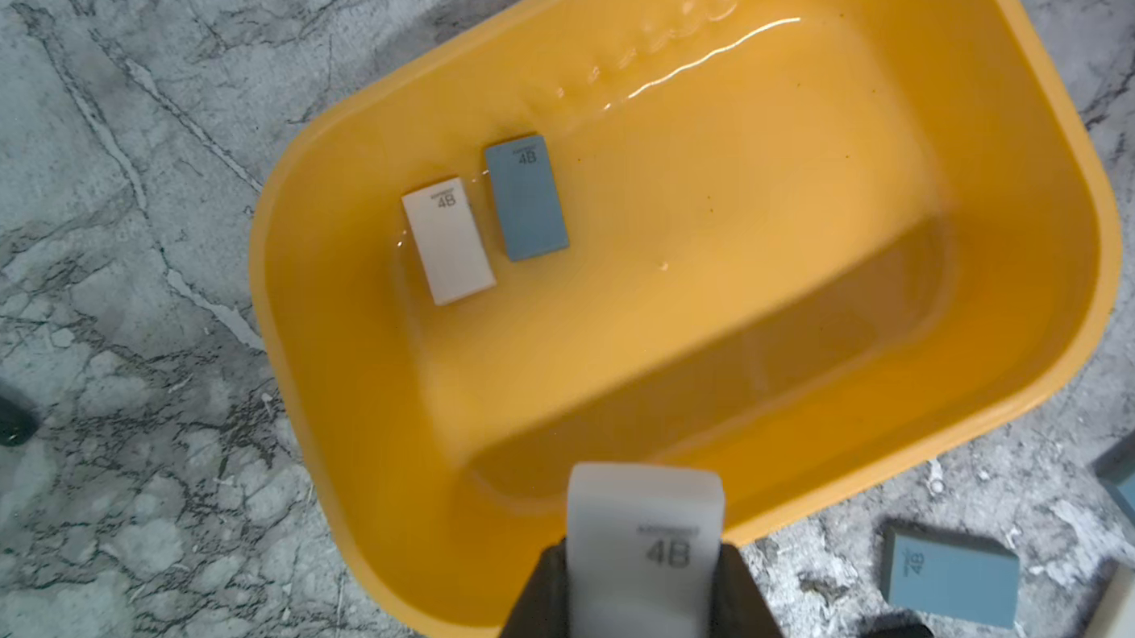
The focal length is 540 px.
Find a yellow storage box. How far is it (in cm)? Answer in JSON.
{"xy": [1012, 47], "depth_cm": 15.3}
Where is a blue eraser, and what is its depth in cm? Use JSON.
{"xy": [526, 196], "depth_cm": 21.4}
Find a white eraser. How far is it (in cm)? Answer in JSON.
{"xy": [644, 524], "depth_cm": 7.8}
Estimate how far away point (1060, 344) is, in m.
0.15
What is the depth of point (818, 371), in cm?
21.0
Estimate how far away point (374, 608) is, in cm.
22.5
